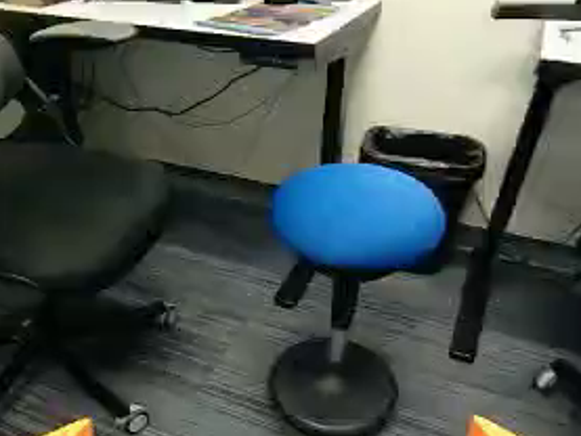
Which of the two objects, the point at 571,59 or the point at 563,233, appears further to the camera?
the point at 563,233

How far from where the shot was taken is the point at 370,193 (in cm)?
93.0

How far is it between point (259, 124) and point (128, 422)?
1243mm

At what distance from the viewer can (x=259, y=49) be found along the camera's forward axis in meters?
1.234

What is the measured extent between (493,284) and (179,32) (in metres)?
1.215

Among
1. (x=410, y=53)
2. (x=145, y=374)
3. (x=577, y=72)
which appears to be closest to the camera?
(x=577, y=72)

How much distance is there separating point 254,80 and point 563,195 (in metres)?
1.117

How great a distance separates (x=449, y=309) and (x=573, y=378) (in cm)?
41.2

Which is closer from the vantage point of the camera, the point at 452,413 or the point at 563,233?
the point at 452,413

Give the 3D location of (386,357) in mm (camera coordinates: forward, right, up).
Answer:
(1375, 272, -392)

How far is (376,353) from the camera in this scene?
4.189 ft

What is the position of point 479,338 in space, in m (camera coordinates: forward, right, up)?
(1.455, 0.554, -0.355)

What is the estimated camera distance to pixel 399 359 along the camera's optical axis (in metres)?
1.371

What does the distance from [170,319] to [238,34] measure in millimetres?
782

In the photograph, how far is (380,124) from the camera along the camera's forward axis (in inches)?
72.35

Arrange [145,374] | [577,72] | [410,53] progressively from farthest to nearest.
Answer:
[410,53]
[145,374]
[577,72]

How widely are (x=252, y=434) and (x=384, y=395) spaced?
1.094 ft

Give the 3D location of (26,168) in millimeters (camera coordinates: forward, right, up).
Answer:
(1101, -576, 105)

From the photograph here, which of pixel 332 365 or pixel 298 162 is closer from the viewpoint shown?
pixel 332 365

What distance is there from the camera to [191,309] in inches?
60.26

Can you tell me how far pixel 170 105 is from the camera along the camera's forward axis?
2101 millimetres

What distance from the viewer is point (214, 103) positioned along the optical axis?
203.1 cm

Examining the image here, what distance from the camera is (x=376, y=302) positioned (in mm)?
1591
